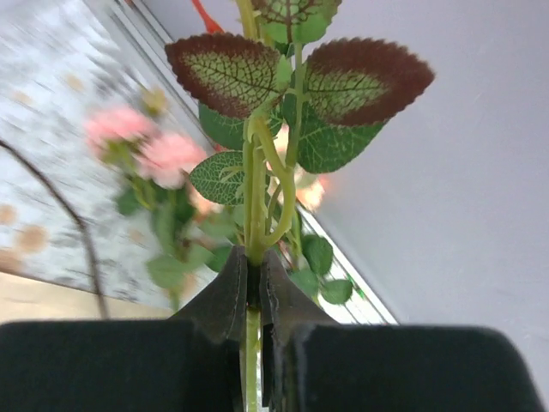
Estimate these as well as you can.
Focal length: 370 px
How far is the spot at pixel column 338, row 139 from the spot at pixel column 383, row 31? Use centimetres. 14.3
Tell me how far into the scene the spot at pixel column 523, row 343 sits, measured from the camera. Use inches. 12.1
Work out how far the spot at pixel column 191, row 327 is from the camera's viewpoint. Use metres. 0.034
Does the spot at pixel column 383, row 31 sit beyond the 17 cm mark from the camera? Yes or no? Yes.
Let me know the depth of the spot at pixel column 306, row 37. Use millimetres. 106
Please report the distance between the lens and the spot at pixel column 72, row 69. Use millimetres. 421
